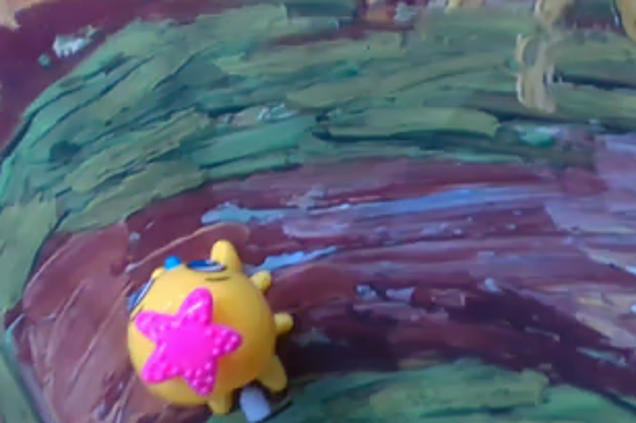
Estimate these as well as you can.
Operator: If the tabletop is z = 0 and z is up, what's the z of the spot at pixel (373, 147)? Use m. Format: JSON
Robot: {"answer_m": 0.000}
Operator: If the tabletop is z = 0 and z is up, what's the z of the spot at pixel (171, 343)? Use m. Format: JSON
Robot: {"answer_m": 0.072}
